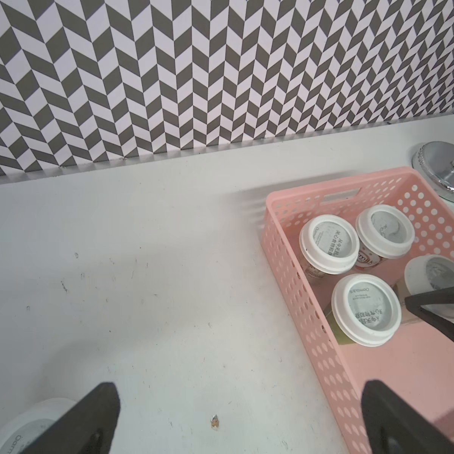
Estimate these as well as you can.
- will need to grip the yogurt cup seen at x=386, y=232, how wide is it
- Close to 72 mm.
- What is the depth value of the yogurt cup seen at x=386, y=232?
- About 340 mm from the camera.
